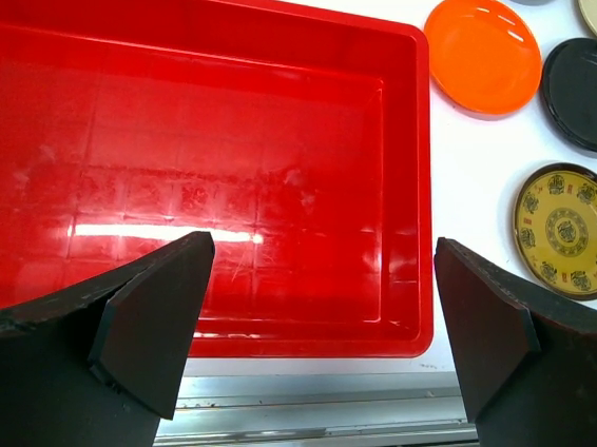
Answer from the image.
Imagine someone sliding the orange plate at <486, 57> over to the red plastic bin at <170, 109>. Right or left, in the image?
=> Left
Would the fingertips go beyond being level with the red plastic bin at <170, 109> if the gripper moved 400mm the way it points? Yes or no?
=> Yes
